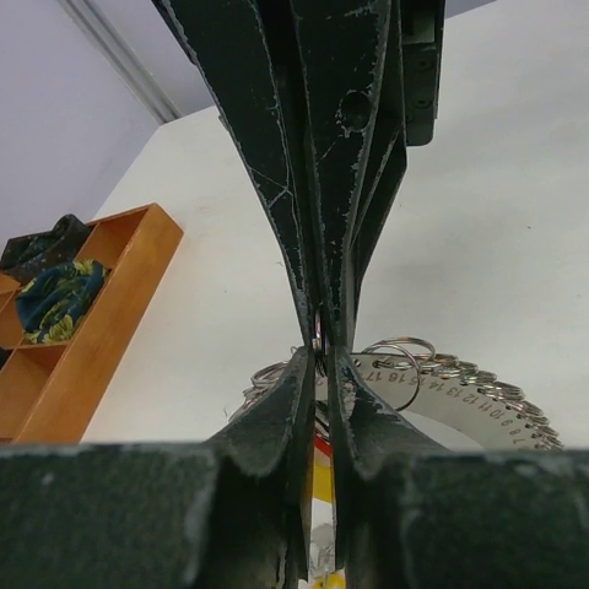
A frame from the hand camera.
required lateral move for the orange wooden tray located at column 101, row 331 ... left
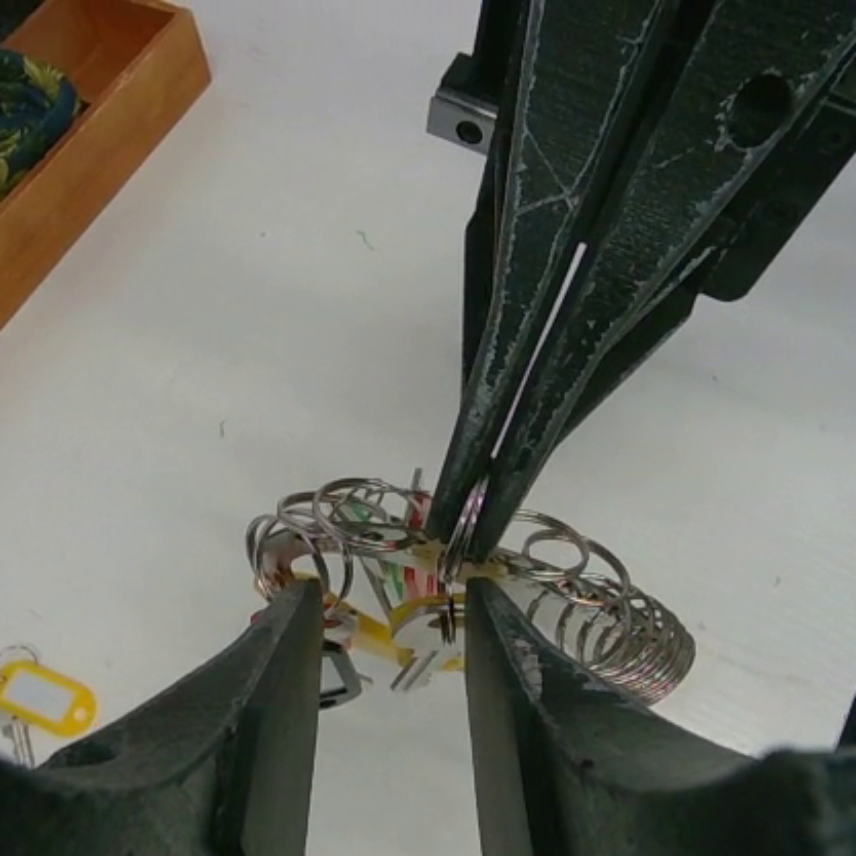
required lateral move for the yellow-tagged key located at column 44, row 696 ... left
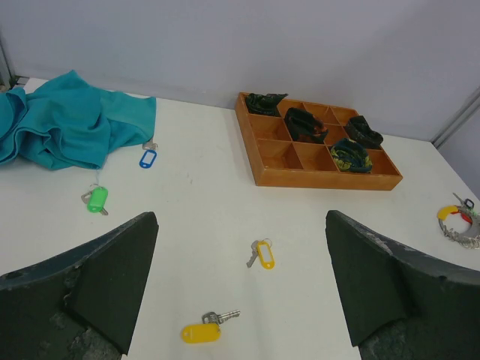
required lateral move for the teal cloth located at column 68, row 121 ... left
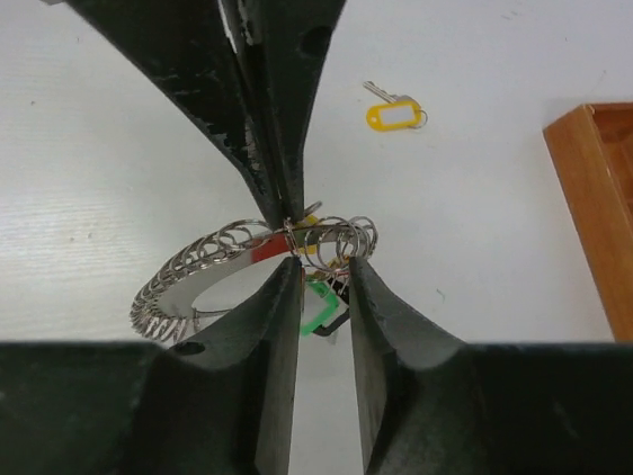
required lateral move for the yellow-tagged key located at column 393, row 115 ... right
